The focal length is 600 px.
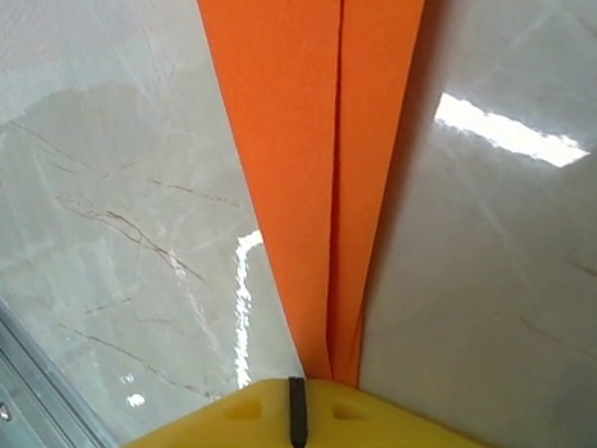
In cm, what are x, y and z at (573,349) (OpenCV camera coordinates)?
(2.7, 1.2, 5.9)

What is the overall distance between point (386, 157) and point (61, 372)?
0.181m

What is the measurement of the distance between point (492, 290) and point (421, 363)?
0.055 feet

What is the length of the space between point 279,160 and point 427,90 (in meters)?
0.023

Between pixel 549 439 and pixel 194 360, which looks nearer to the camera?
pixel 549 439

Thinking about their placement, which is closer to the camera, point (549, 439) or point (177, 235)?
point (549, 439)

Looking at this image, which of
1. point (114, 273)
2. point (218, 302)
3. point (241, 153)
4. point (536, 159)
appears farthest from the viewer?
point (114, 273)

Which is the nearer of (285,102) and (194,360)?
(285,102)

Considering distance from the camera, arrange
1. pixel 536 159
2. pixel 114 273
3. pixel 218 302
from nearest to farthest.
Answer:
pixel 536 159 → pixel 218 302 → pixel 114 273

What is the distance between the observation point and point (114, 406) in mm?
177

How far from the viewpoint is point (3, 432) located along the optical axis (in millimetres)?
349

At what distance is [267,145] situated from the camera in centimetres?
7.6

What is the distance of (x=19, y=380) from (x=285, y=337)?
0.718ft

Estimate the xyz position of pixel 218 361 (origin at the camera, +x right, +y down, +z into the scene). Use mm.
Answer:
(-15, 26, 116)

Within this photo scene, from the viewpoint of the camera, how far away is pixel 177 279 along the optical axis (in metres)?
0.115

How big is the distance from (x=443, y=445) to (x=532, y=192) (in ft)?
0.107

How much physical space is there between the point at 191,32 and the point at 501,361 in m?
0.058

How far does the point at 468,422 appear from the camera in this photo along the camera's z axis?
74mm

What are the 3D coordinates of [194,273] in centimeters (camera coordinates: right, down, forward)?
(-1.9, 0.9, 10.9)

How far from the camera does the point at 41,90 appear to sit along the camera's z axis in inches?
5.04

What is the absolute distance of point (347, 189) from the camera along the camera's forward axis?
2.75 inches

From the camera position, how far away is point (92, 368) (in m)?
0.180

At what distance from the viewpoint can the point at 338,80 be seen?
0.209 ft
